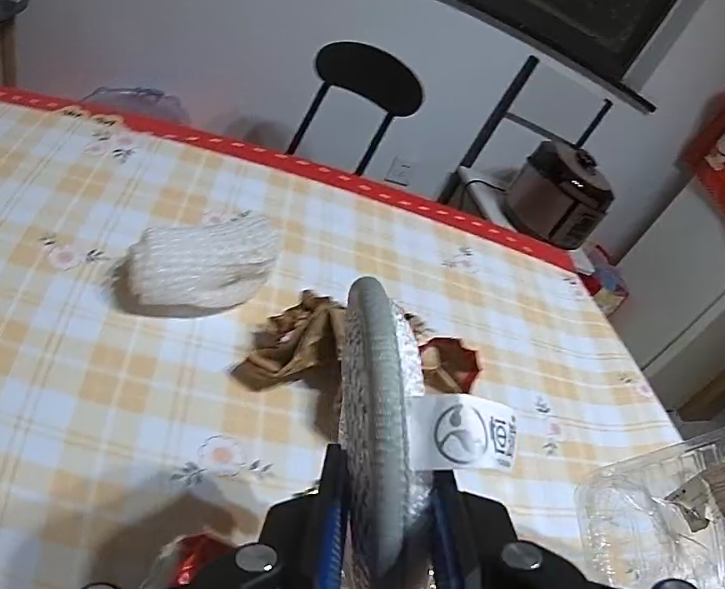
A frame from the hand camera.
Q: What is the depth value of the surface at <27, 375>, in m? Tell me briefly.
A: From the lens, the surface at <27, 375> is about 0.297 metres away.
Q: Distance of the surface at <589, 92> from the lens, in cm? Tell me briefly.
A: The distance from the camera to the surface at <589, 92> is 144.6 centimetres.
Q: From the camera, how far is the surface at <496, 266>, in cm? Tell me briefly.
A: The distance from the camera to the surface at <496, 266> is 62.9 centimetres.
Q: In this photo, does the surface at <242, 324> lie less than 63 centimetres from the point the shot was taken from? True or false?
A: True
